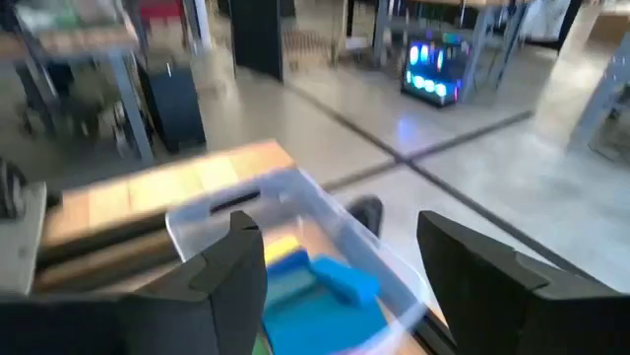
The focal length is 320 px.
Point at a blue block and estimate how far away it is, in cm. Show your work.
Pixel: (350, 282)
Edge pixels: (310, 266), (376, 295)
Span in the image = √((376 - 310)² + (295 - 266)²) = 72 px
Actual span ≈ 6.4 cm
Distance from the camera = focal length × actual span / span in the image = 320 × 6.4 / 72 = 28.4 cm
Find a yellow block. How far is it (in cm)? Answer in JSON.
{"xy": [281, 248], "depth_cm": 31.4}
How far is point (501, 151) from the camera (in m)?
2.101
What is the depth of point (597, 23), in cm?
425.5
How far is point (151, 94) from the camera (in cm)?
187.9
